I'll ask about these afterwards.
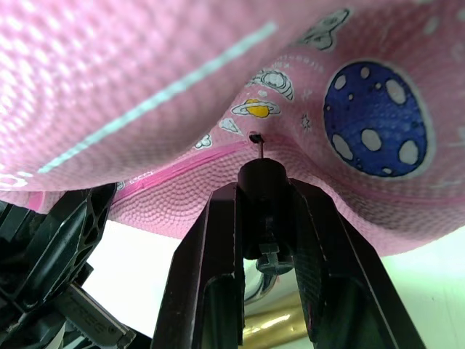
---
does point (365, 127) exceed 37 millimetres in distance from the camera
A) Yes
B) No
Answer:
A) Yes
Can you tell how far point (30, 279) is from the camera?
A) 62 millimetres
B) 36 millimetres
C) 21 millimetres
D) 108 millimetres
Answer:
D) 108 millimetres
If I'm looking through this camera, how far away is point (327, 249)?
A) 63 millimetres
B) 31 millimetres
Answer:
A) 63 millimetres
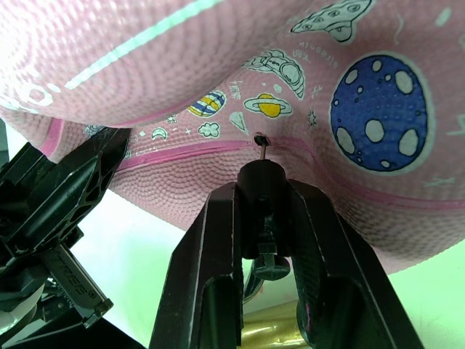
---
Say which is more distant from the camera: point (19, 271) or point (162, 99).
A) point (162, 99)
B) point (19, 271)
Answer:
B) point (19, 271)
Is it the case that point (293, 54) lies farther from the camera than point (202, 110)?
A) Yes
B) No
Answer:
B) No
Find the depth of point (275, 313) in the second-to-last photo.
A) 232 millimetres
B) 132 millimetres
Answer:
A) 232 millimetres
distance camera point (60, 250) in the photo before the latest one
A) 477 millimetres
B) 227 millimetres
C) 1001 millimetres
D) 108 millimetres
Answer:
D) 108 millimetres
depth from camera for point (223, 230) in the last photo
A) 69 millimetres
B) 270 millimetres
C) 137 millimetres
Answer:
A) 69 millimetres
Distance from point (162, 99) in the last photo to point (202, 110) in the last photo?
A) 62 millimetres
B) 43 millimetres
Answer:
A) 62 millimetres
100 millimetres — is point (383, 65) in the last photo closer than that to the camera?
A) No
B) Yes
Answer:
B) Yes
